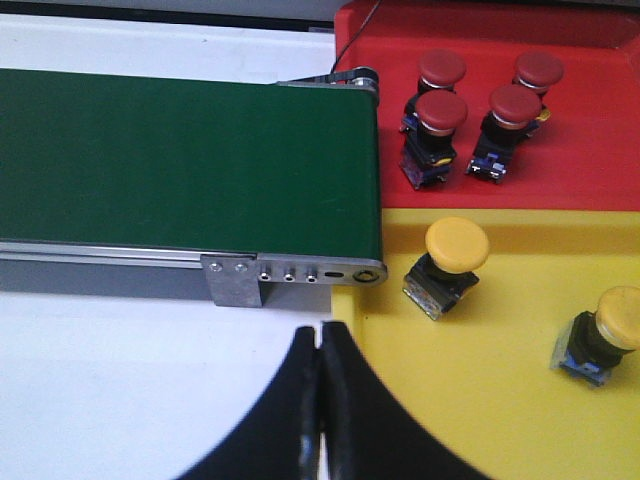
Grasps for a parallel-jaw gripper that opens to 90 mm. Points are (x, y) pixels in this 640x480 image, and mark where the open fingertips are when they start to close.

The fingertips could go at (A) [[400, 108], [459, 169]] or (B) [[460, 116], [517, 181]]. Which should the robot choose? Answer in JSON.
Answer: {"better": "A", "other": "slips"}

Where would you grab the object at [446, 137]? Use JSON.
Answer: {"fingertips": [[394, 126], [471, 147]]}

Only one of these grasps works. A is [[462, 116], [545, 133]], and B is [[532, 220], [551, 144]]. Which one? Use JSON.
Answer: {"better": "A", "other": "misses"}

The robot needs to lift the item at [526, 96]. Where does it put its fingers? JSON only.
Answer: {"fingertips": [[465, 116], [540, 144]]}

